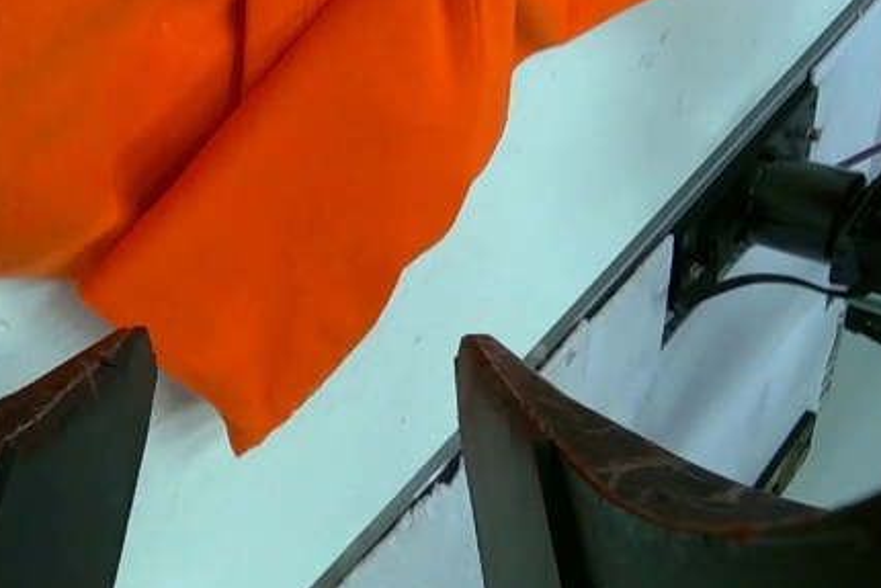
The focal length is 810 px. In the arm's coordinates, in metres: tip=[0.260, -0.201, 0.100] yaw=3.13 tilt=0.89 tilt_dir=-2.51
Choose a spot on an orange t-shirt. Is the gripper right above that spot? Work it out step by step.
Orange t-shirt: at (166, 35)
Where the gripper would land: (128, 259)
Error right in the image ≈ 0.019 m
Error up in the image ≈ 0.048 m
Image right, in the arm's axes = (cos(yaw), sin(yaw)) = (cos(3.13), sin(3.13)) = (-1.000, 0.012)
Image up, in the arm's axes = (-sin(yaw), cos(yaw)) = (-0.012, -1.000)
Move = error right * image right + error up * image up = 0.019 * (-1.000, 0.012) + 0.048 * (-0.012, -1.000) = (-0.020, -0.048) m
Goal = tip + move = (0.260, -0.201) + (-0.020, -0.048) = (0.240, -0.249) m
Length of the move = sqrt((-0.020)^2 + (-0.048)^2) = 0.052 m
Lined up (within 0.02 m)? 0.052 >= 0.02, so no
